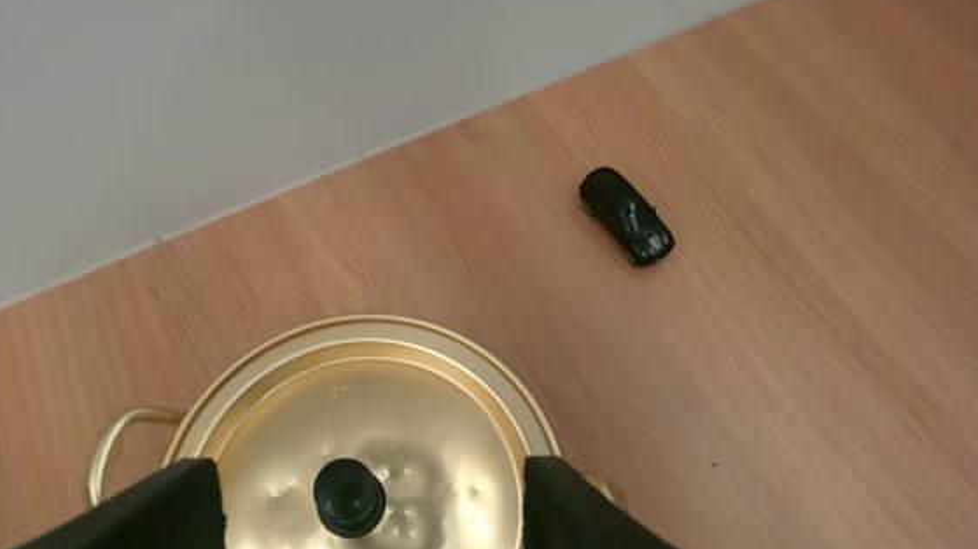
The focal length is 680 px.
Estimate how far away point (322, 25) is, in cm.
34.6
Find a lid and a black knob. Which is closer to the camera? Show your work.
Lid: at (371, 441), depth ~ 28.6 cm
Black knob: at (349, 493), depth ~ 25.2 cm
Depths: 25.2 < 28.6
Answer: black knob
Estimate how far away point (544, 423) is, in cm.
28.7
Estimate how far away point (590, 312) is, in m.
0.391
